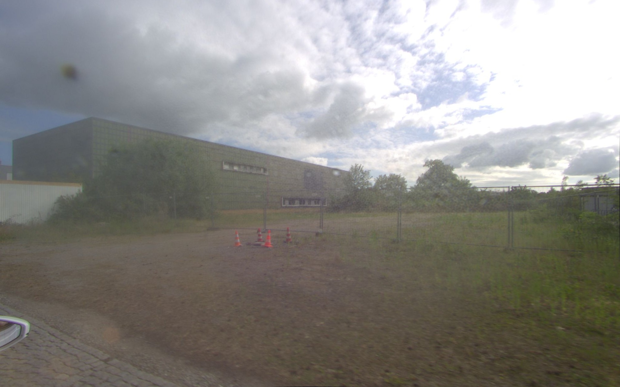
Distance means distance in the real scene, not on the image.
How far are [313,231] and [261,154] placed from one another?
42.3 metres

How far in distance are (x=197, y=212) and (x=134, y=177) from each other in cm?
522

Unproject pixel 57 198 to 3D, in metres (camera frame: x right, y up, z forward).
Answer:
(-15.30, 0.08, 19.16)

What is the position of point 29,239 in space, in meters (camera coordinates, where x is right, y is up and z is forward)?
(-11.61, -1.59, 13.09)

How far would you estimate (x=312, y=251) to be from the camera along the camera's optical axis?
31.8 ft

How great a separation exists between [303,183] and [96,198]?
159ft

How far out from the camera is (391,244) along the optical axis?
35.7 ft

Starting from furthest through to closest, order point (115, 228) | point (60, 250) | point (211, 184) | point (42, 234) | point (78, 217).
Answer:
point (211, 184)
point (78, 217)
point (115, 228)
point (42, 234)
point (60, 250)

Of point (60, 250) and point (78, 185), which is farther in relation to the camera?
point (78, 185)

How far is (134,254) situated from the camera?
9451 millimetres

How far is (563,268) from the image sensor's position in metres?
6.68

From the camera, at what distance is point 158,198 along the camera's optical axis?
2389cm

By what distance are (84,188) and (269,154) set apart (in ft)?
128

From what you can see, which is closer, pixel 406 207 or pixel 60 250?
pixel 60 250

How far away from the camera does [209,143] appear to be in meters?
46.9

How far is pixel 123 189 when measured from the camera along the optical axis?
2268 cm

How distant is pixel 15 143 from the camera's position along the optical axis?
45.6m

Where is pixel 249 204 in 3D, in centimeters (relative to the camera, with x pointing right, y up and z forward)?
(-1041, -78, 5396)

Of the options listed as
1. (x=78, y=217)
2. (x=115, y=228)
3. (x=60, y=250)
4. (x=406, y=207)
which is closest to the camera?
(x=60, y=250)

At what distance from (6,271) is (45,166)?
139 ft

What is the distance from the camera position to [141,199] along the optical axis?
83.9 feet

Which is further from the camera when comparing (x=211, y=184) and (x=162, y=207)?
(x=211, y=184)

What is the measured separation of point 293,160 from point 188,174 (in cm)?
4037
